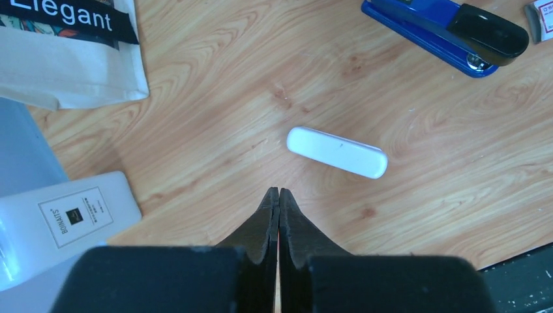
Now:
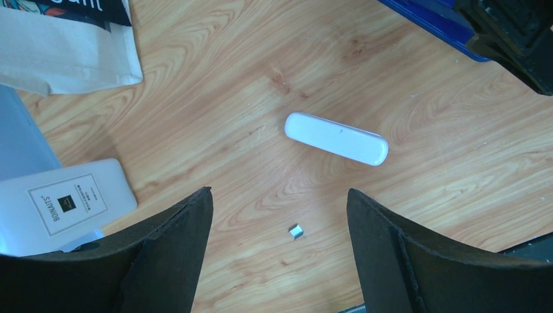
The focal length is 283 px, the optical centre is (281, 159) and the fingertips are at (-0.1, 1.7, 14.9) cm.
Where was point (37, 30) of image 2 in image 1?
[51, 51]
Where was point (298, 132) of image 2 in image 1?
[300, 146]
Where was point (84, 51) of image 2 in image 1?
[94, 69]
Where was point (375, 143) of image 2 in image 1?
[375, 157]
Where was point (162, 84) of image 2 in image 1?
[167, 99]
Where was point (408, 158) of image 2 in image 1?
[407, 170]
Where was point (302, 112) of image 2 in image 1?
[304, 126]
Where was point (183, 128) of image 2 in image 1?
[188, 142]
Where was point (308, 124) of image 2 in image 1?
[309, 138]
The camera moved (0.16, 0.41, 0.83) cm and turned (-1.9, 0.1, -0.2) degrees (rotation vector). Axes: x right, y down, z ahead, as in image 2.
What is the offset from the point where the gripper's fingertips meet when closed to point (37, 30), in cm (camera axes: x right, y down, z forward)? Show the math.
Same point in image 1: (51, 51)
Lens distortion: small
Corrected for the turn = (51, 51) rotated by (1.9, -0.1, 0.2) degrees = (47, 39)
Disparity in x = 47 - 37 = 10 px
Pixels from centre = 47 - 281 = -234 px
Depth = (focal length * move right - pixels from centre * move ahead) / disparity = (283 * 0.16 - (-234) * 0.83) / 10 = (45.28 - (-194.22)) / 10 = 239.5 / 10 = 23.9 cm
Right of the camera: about -20.9 cm
Down from the camera: about -11.0 cm
Offset = (right, down, depth) - fingertips = (-20.9, -11.0, 23.9) - (-0.1, 1.7, 14.9) = (-20.8, -12.7, 9.0) cm
Between the fingers? no
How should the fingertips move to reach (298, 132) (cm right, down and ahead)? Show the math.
Same point in image 1: (300, 146)
Lens distortion: small
Corrected for the turn = (300, 146) rotated by (1.9, -0.1, 0.2) degrees = (300, 137)
Disparity in y = 137 - 132 = 5 px, too small to triangulate
Depth: about 28.7 cm
Right of the camera = (x - centre x) * depth / focal length = (298 - 281) * 28.7 / 283 = 1.7 cm
Down from the camera = (y - centre y) * depth / focal length = (132 - 159) * 28.7 / 283 = -2.7 cm
Offset = (right, down, depth) - fingertips = (1.7, -2.7, 28.7) - (-0.1, 1.7, 14.9) = (1.8, -4.4, 13.8) cm
Between the fingers? no
